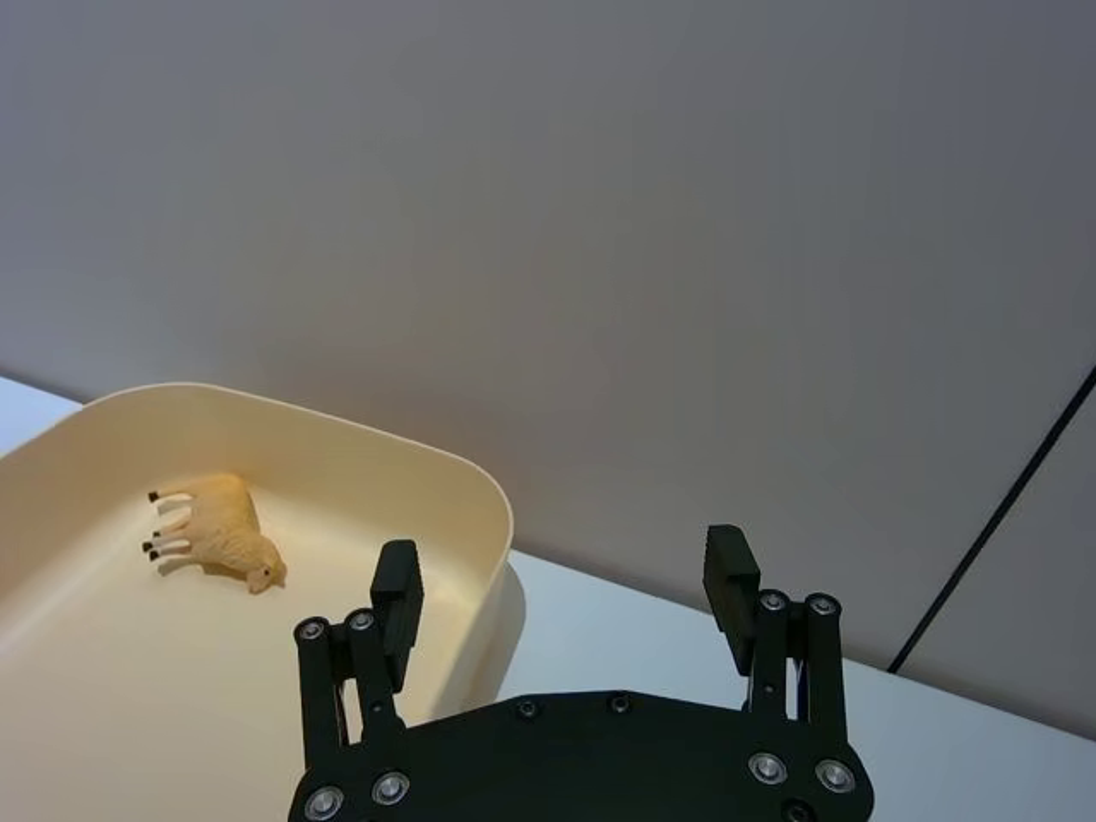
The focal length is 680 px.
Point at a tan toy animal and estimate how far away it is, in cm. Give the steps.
Position in the image: (218, 531)
Edge pixels: (208, 566), (237, 476)
Apparent size = √((237 − 208)² + (566 − 476)²) = 95 px
Physical size ≈ 5.3 cm
Depth = focal length × physical size ÷ apparent size = 680 × 5.3 ÷ 95 = 37.9 cm
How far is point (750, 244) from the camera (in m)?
0.254
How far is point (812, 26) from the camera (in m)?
0.207
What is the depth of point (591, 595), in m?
0.379
